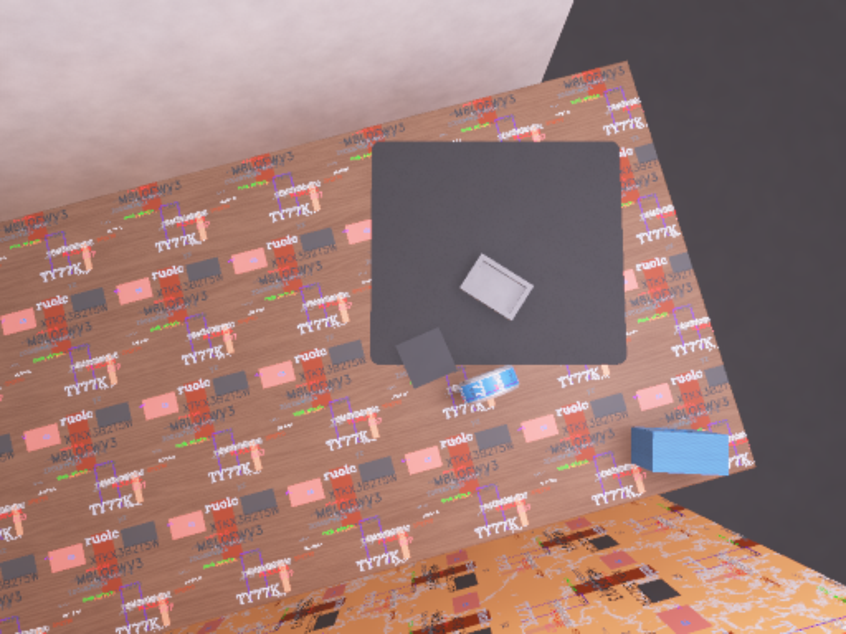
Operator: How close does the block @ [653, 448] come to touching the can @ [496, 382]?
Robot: 7.4 inches
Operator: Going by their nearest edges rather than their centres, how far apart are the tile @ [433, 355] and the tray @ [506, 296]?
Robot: 2.7 inches
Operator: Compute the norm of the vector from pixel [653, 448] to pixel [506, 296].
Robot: 11.9 inches
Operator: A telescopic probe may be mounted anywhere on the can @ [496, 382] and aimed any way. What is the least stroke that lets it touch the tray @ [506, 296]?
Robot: 2.8 inches
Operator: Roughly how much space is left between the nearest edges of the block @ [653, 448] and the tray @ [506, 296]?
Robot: 9.6 inches
